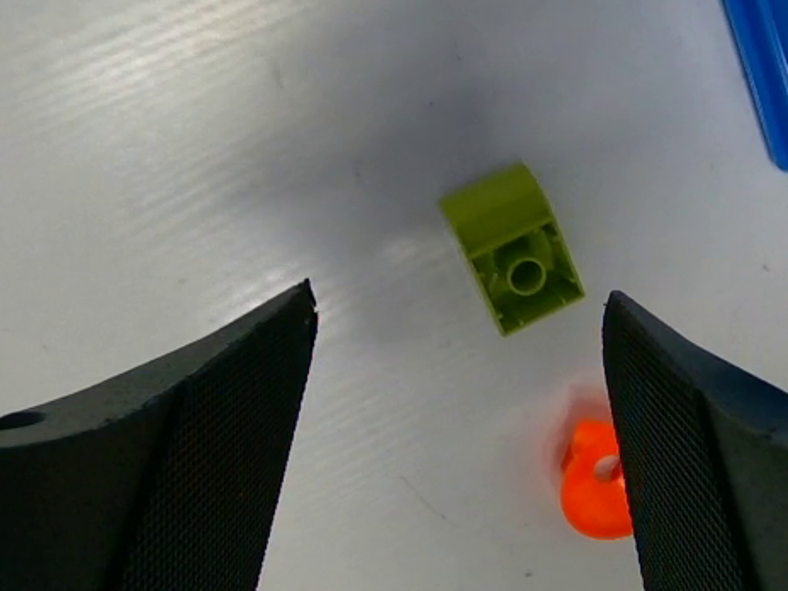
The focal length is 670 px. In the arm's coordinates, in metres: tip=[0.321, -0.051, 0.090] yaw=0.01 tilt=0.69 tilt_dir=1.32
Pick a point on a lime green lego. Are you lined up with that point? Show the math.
Lime green lego: at (512, 253)
Where the gripper would land, going straight down: (417, 221)
Gap right in the image ≈ 0.029 m
Gap up in the image ≈ -0.008 m
Image right, in the arm's axes = (cos(yaw), sin(yaw)) = (cos(0.01), sin(0.01)) = (1.000, 0.010)
Image up, in the arm's axes = (-sin(yaw), cos(yaw)) = (-0.010, 1.000)
Move = gap right * image right + gap up * image up = 0.029 * (1.000, 0.010) + (-0.008) * (-0.010, 1.000) = (0.029, -0.008) m
Target = tip + move = (0.321, -0.051) + (0.029, -0.008) = (0.350, -0.059) m
Distance to move = sqrt(0.029^2 + (-0.008)^2) = 0.030 m
Lined up (within 0.02 m)? 0.030 >= 0.02, so no
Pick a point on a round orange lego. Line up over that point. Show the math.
Round orange lego: at (595, 476)
Where the gripper would land, going straight down: (417, 221)
Gap right in the image ≈ 0.066 m
Gap up in the image ≈ -0.101 m
Image right, in the arm's axes = (cos(yaw), sin(yaw)) = (cos(0.01), sin(0.01)) = (1.000, 0.010)
Image up, in the arm's axes = (-sin(yaw), cos(yaw)) = (-0.010, 1.000)
Move = gap right * image right + gap up * image up = 0.066 * (1.000, 0.010) + (-0.101) * (-0.010, 1.000) = (0.067, -0.100) m
Target = tip + move = (0.321, -0.051) + (0.067, -0.100) = (0.388, -0.151) m
Distance to move = sqrt(0.067^2 + (-0.100)^2) = 0.120 m
Lined up before the move (within 0.02 m)? 0.120 >= 0.02, so no
